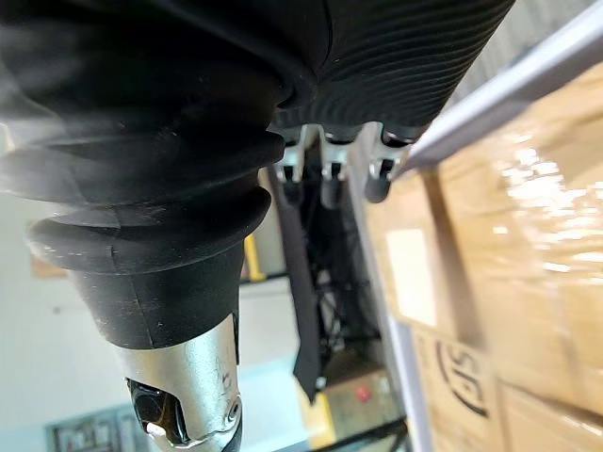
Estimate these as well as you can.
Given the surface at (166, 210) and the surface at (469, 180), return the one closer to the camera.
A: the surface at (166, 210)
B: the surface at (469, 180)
A
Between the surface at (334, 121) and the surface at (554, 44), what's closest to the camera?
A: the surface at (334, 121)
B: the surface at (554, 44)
A
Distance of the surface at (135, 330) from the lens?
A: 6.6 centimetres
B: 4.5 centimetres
A
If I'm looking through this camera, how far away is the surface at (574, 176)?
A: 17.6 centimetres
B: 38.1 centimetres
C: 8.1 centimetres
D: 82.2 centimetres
A
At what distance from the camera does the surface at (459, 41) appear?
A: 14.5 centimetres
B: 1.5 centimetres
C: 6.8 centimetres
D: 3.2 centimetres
C
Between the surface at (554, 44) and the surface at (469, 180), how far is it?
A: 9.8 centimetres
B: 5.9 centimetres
A
